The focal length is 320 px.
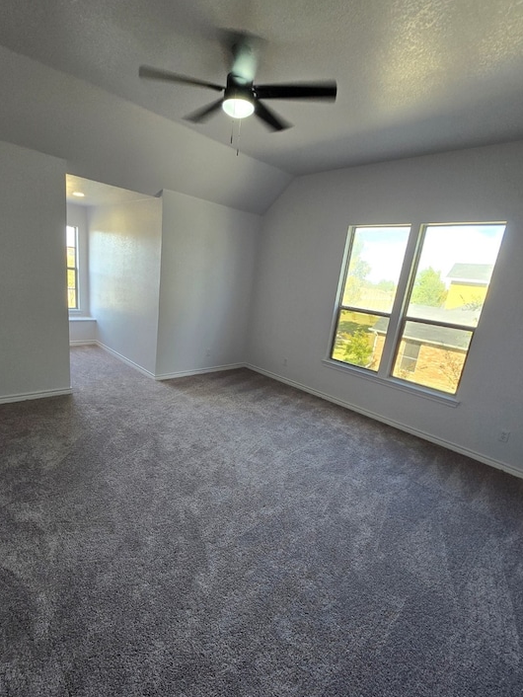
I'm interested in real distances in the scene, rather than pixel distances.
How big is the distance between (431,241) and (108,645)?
4.14m

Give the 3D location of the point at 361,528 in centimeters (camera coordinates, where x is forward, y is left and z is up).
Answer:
(217, -68, -125)

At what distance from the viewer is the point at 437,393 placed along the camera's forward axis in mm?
3539

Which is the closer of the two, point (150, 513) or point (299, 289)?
point (150, 513)

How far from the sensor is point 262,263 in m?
5.08

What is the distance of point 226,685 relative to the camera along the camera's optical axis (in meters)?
1.19

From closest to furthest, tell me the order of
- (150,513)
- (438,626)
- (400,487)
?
(438,626), (150,513), (400,487)

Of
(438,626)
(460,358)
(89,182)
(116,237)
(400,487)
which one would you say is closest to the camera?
(438,626)

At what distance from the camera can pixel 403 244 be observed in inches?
148

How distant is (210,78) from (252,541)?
10.5 feet

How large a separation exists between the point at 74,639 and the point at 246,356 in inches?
175

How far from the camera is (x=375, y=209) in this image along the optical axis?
383 cm

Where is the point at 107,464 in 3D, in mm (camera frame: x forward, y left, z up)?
(2427, 1257, -944)

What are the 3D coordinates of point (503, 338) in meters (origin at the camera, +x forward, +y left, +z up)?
(3.12, -2.24, 0.08)

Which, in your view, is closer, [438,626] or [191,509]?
[438,626]

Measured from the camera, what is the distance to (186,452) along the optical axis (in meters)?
2.73

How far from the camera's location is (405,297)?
3.71 metres

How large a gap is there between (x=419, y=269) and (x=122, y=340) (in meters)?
4.27

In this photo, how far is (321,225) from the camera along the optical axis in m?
4.32

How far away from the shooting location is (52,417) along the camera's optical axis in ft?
10.0

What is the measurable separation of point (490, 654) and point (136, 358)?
14.9ft

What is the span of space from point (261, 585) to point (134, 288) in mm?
4088

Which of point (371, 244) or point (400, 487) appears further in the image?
point (371, 244)
